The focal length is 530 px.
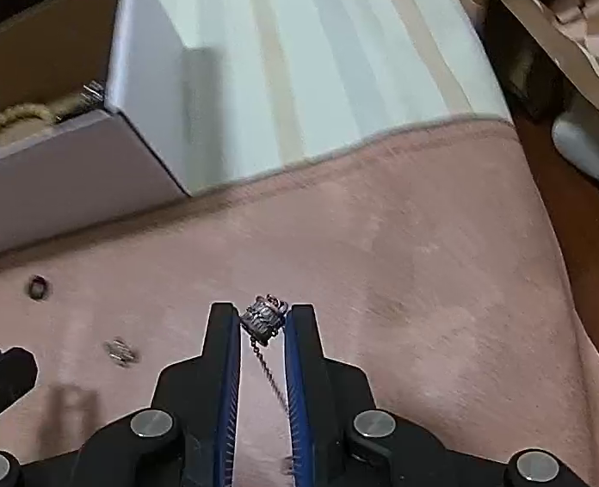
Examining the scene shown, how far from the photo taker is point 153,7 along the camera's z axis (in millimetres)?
264

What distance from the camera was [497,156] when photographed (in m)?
0.225

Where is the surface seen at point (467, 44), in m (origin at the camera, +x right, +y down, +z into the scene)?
(0.094, -0.106, 0.265)

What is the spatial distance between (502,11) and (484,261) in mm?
512

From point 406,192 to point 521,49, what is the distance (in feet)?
1.629

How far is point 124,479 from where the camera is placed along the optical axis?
0.211 ft

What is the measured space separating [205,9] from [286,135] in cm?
13.4

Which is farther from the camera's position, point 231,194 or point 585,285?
point 585,285

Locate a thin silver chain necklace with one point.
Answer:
(265, 319)

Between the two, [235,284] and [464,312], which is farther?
[235,284]

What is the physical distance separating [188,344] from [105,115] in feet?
0.331

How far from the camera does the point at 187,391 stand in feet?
0.289

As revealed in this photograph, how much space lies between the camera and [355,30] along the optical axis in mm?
276

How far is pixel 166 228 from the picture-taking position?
0.250 m

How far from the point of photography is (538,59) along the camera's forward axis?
1.955 feet

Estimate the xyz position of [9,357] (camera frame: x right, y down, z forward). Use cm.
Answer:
(-10.9, 4.6, 17.8)

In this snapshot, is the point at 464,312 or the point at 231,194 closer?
the point at 464,312

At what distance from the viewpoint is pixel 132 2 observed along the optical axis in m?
0.231
